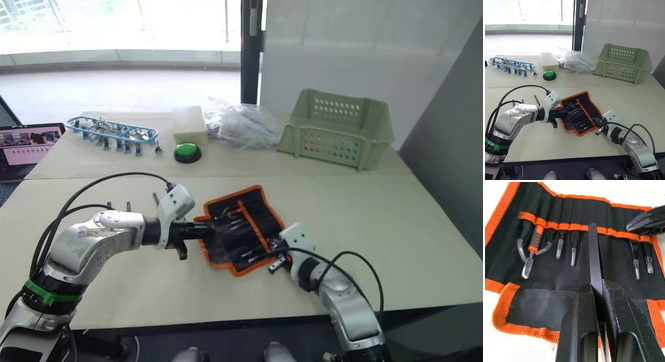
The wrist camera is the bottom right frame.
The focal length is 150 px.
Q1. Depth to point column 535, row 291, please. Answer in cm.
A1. It's about 14.2 cm away.

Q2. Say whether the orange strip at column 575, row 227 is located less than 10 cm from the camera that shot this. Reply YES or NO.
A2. NO.

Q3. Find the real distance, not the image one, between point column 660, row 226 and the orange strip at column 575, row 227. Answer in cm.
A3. Approximately 10.3 cm.

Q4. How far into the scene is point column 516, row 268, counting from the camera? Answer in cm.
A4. It's 15.2 cm away.

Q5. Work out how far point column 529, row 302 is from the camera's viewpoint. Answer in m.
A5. Roughly 0.135 m.

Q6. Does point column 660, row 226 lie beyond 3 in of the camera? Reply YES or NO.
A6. YES.

